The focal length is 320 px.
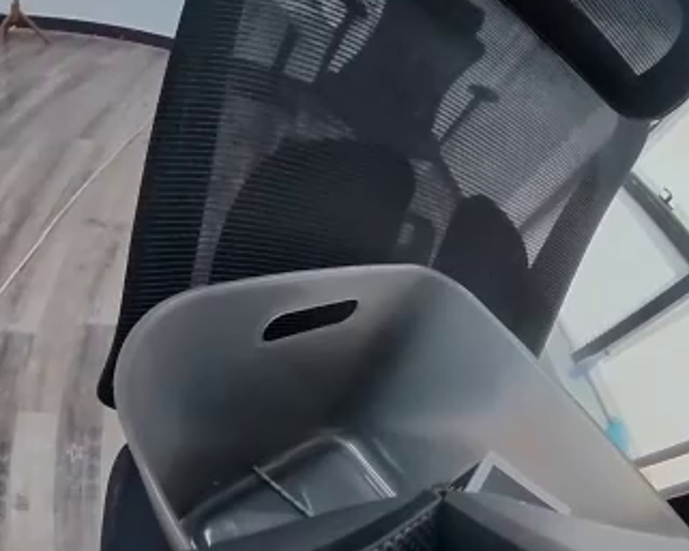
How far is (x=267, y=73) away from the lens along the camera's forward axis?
21.9 centimetres

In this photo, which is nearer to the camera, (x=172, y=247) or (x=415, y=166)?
(x=172, y=247)

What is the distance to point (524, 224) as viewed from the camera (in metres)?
0.311

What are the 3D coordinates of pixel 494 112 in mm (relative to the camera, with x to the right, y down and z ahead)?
(126, -153, 264)

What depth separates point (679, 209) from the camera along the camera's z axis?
106.7 centimetres

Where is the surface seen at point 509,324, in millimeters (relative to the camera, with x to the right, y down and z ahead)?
(193, 55, 345)

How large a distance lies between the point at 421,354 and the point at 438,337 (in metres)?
0.027

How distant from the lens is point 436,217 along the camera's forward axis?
287 millimetres

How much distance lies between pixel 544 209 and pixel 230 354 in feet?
1.083

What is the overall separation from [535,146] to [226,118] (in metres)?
0.273

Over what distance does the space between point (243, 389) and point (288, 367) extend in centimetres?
3.8

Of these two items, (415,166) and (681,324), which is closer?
(415,166)

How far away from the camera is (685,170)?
3.453ft

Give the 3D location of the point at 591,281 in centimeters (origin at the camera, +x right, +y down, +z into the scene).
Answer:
(130.0, -1.4, 141.5)

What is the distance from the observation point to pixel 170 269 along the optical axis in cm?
24.2

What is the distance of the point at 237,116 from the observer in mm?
224

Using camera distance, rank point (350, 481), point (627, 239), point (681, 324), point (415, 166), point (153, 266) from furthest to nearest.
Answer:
point (627, 239) > point (681, 324) > point (350, 481) > point (415, 166) > point (153, 266)

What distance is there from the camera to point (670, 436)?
861 mm

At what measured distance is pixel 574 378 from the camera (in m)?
1.275

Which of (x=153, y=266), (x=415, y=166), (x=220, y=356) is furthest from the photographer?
(x=415, y=166)

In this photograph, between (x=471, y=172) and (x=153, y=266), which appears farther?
(x=471, y=172)

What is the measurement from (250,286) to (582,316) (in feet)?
5.920

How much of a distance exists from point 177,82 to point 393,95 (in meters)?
0.152
